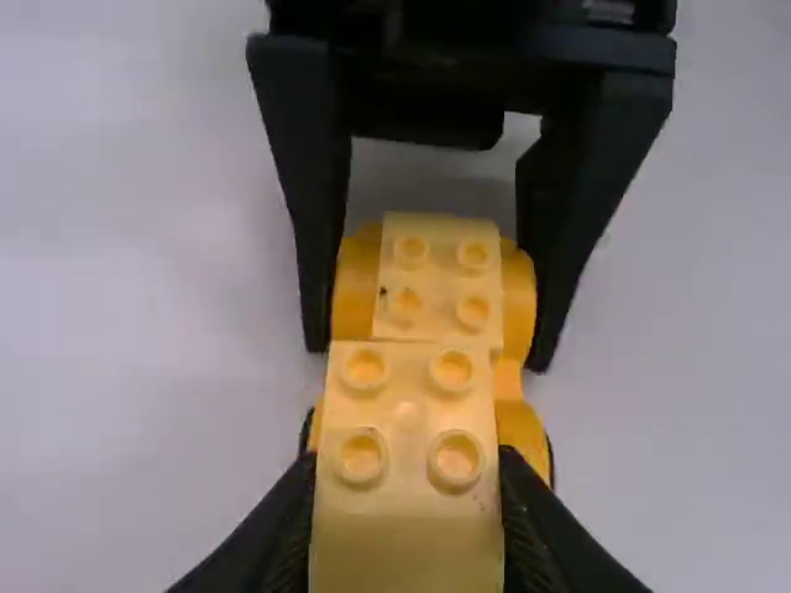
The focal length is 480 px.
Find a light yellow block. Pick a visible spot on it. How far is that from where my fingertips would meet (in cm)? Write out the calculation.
Where the fingertips would meet: pixel (408, 476), depth ~ 9.5 cm
Light yellow block: pixel (408, 487), depth ~ 8.4 cm
Ahead = object depth - fingertip depth = 8.4 - 9.5 = -1.1 cm
Right of the fingertips ~ 0.0 cm
Down from the fingertips ~ -0.2 cm
Total distance = sqrt(ahead**2 + right**2 + down**2) = sqrt((-1.1)**2 + 0.0**2 + (-0.2)**2) = 1.1 cm
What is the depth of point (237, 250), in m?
0.170
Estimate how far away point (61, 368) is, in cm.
14.6
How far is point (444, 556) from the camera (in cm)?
8.0
